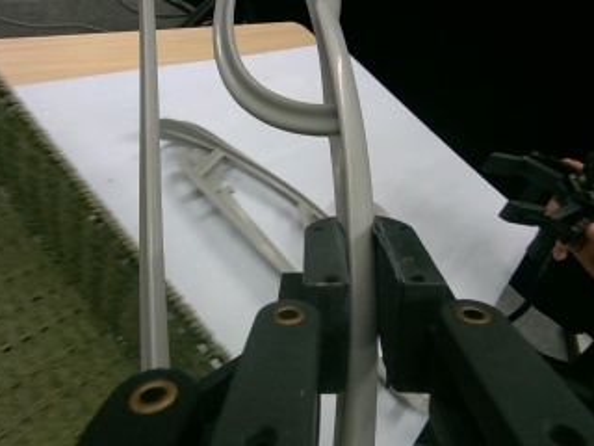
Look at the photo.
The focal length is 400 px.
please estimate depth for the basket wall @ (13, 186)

32 centimetres from the camera.

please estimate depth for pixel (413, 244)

8 centimetres from the camera.

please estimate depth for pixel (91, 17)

153 centimetres from the camera.

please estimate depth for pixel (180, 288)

35 centimetres from the camera.

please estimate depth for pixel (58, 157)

24 centimetres from the camera.

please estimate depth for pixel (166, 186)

41 centimetres from the camera.

